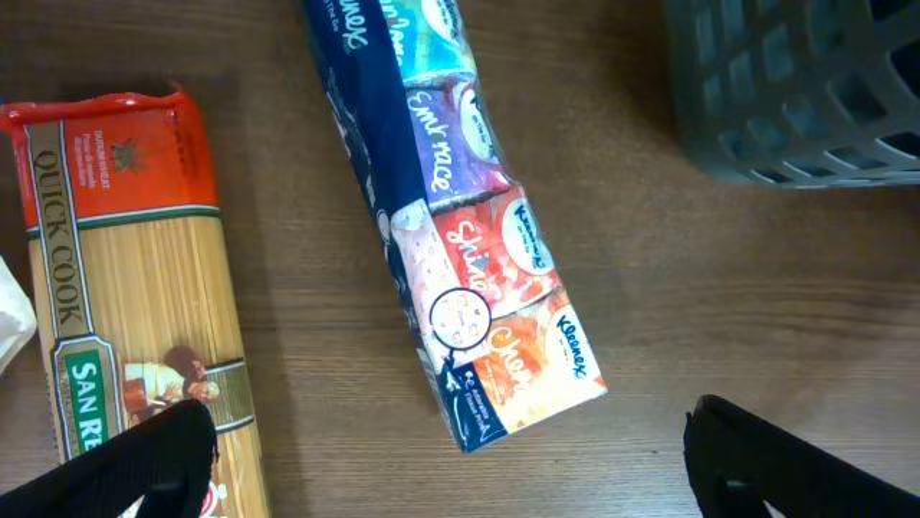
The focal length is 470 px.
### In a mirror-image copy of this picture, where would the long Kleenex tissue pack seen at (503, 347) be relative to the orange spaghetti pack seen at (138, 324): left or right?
Left

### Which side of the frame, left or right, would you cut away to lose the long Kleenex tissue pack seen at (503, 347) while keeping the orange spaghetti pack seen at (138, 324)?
Right

